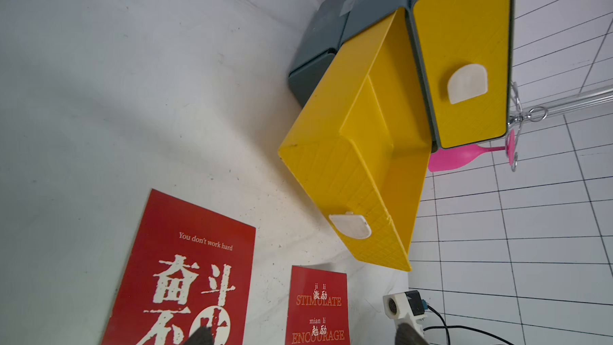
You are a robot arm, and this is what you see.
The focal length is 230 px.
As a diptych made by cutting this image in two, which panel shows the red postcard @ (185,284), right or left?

left

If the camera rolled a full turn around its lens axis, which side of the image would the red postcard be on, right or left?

left

